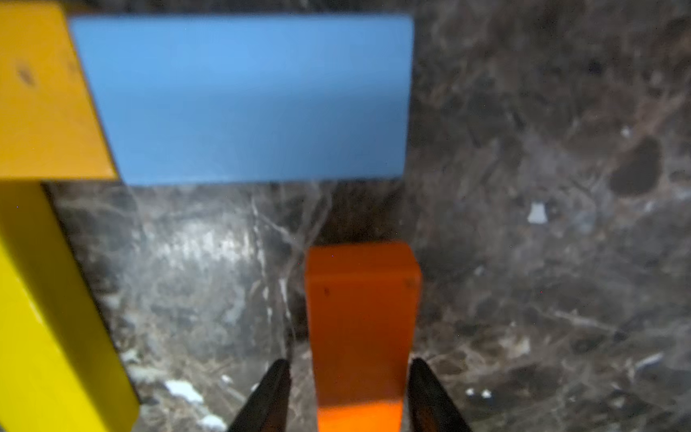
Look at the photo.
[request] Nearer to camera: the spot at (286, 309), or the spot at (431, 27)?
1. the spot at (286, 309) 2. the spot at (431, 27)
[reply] 2. the spot at (431, 27)
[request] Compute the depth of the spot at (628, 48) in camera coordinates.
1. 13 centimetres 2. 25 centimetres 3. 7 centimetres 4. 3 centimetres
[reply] 3. 7 centimetres
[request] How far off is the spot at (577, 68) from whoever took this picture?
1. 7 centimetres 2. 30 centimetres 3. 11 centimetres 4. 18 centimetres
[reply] 1. 7 centimetres
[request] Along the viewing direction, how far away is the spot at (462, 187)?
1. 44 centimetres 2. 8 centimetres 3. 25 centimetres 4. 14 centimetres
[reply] 2. 8 centimetres
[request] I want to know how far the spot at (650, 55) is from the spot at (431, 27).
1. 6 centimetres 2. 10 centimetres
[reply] 1. 6 centimetres
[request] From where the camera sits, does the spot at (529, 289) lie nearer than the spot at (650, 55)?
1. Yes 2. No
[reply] 2. No
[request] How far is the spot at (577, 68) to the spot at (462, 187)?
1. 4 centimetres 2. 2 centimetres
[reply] 1. 4 centimetres
